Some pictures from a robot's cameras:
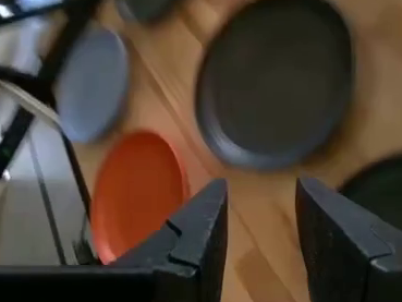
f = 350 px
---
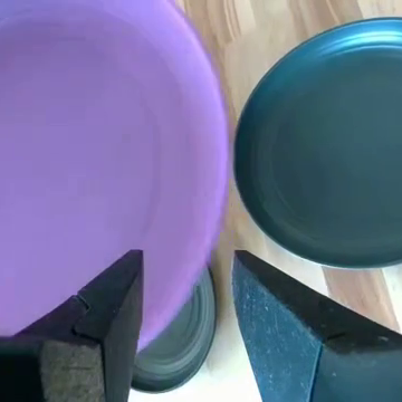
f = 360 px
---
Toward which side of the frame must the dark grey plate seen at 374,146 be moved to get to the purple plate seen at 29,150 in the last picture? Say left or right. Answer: left
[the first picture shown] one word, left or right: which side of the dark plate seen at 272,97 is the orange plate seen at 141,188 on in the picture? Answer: left
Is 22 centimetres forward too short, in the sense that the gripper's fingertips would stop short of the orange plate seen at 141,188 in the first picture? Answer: yes
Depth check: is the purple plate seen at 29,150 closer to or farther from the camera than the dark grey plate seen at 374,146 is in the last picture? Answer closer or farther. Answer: closer
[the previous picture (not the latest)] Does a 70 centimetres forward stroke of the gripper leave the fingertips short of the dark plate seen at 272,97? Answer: no
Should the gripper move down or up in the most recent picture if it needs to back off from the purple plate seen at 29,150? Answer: down
